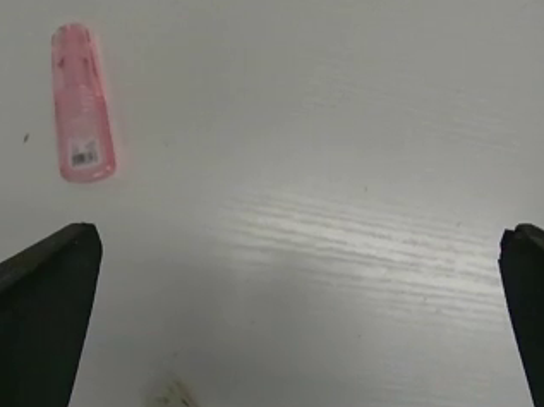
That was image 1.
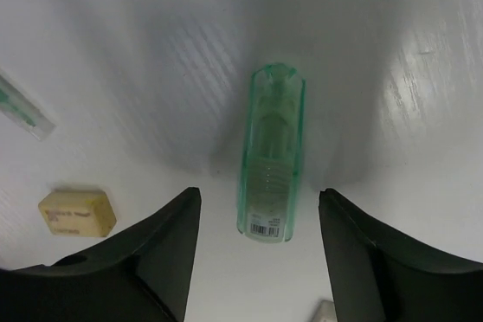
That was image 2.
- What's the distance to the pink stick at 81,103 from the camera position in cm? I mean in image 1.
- 34.9 centimeters
